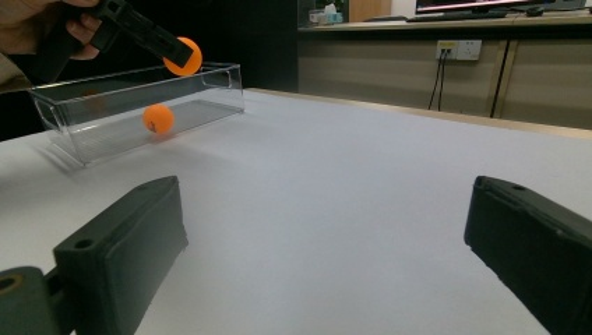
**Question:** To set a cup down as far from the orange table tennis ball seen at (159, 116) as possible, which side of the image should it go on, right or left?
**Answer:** right

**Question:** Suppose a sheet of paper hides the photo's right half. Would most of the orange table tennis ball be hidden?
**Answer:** no

